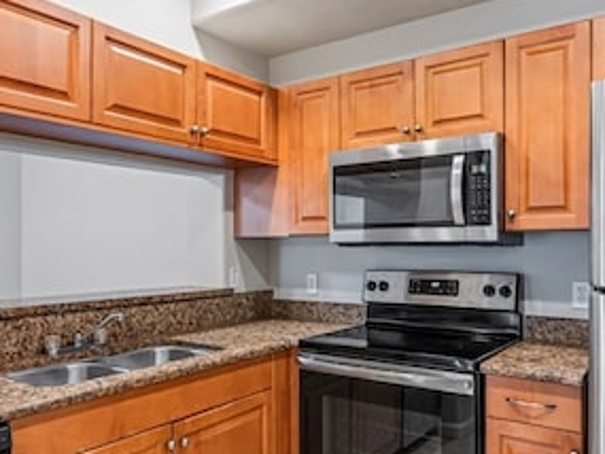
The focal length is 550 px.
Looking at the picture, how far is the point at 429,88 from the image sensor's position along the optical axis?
2.46 meters

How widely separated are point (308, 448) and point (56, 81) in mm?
1741

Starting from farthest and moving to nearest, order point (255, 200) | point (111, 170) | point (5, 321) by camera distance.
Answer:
point (255, 200) → point (111, 170) → point (5, 321)

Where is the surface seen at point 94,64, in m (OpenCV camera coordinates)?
(-0.77, -0.60, 2.07)

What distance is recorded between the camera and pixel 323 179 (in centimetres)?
276

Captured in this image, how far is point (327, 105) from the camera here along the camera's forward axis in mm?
2760

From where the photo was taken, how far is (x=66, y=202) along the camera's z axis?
2.37m

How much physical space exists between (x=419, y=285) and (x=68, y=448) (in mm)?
1672

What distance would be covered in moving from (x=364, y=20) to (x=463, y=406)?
182 cm

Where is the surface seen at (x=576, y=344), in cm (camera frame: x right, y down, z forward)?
(114, 49, 228)

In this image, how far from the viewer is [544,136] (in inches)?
85.4

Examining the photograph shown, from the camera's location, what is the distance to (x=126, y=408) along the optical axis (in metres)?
1.74

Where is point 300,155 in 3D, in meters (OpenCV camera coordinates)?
(-0.01, -0.36, 2.85)

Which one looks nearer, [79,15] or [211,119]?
[79,15]

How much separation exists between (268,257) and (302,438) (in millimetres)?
1185

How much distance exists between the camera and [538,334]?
2.38 meters

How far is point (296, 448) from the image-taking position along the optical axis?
2382 millimetres

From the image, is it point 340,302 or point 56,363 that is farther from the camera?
point 340,302

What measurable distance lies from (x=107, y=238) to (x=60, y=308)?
43cm

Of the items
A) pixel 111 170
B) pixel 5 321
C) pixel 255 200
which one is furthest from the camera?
pixel 255 200

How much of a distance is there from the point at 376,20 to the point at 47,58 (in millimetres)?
1520

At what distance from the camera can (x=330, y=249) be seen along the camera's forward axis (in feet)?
10.00

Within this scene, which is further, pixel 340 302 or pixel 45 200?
pixel 340 302
